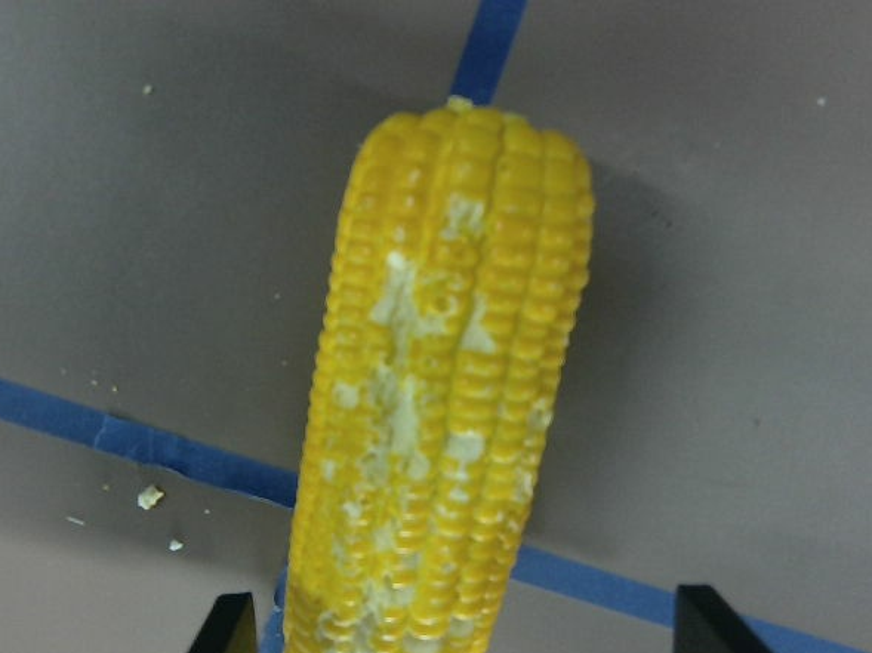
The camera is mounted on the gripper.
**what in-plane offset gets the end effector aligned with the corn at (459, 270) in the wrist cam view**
left by 0.003 m / up by 0.077 m

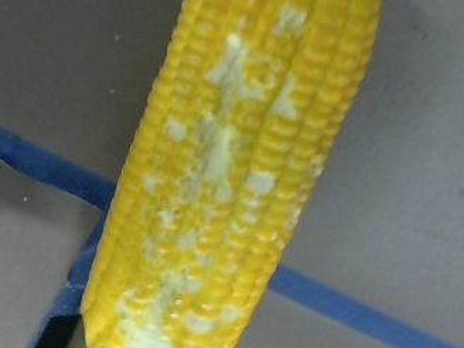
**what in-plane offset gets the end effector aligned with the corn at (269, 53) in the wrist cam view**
left by 0.003 m / up by 0.066 m

